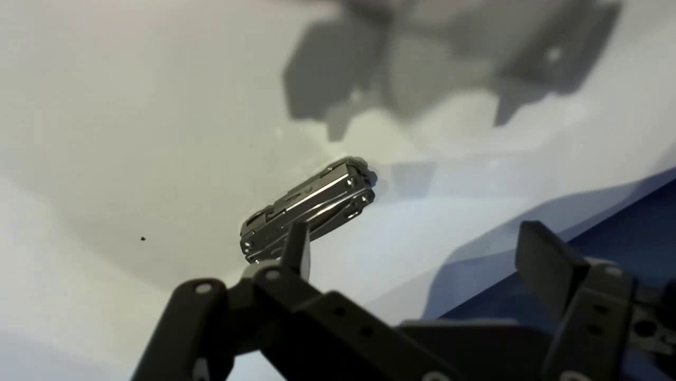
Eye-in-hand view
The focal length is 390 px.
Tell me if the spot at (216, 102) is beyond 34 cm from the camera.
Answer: No.
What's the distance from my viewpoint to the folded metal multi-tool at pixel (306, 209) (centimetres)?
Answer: 23.1
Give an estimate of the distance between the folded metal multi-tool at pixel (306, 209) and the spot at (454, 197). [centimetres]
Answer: 10.9
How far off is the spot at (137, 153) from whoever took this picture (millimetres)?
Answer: 211
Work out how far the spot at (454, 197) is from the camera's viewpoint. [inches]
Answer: 10.7
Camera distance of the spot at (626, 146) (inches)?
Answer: 10.3
